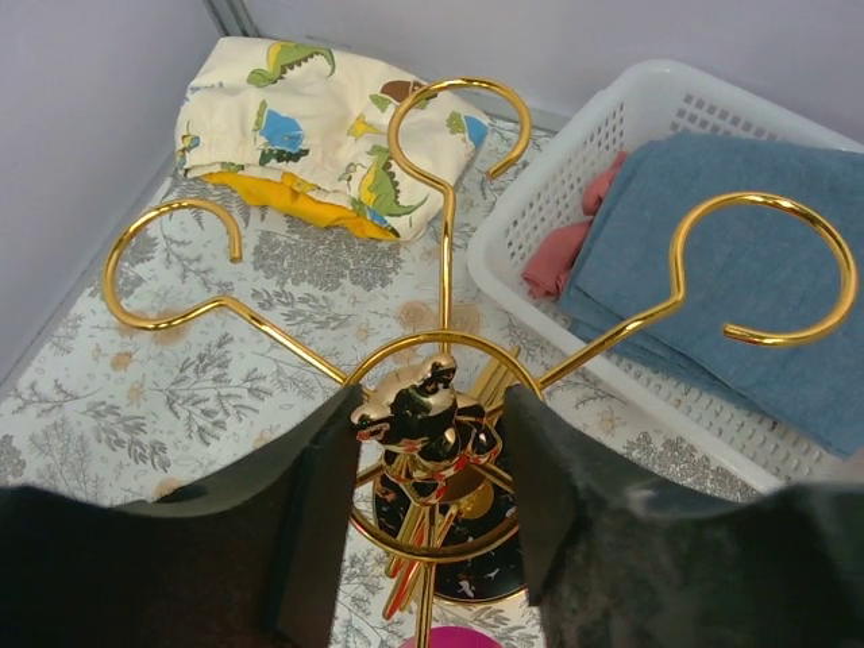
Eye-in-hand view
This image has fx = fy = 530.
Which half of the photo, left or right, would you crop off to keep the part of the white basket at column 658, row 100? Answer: left
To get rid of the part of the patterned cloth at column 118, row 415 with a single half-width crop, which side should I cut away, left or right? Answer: left
